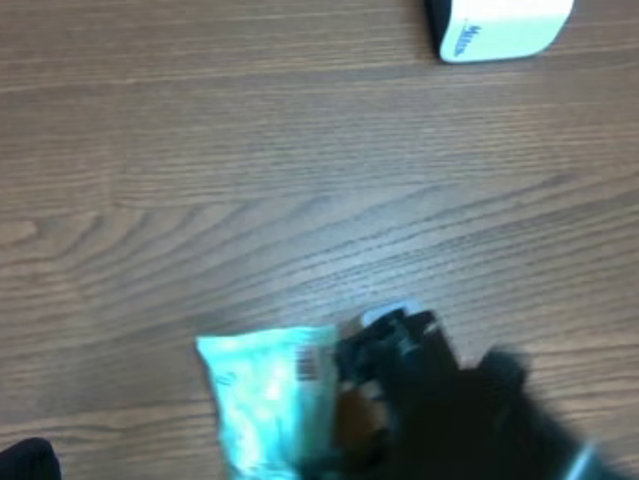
### Which is nearest the camera out of point (584, 99) and point (125, 354)?
A: point (584, 99)
B: point (125, 354)
B

### How much distance separates the camera from point (303, 231)?
A: 2.7 in
B: 16.1 in
C: 4.8 in
D: 8.8 in
B

### Give the depth of point (502, 120) relative to the camera.
A: 17.4 in
B: 8.0 in
A

### i need the depth for point (482, 226)
A: 8.4 in
B: 16.6 in
C: 32.7 in
D: 4.3 in
B

### Less than 8 in from the camera: is that where point (597, 12) is?
A: Yes
B: No
B

### distance camera point (36, 97)
A: 8.4 in
B: 16.2 in
B

### What distance separates point (303, 231) from point (36, 97)?
A: 3.6 in
B: 7.7 in
C: 16.3 in
B

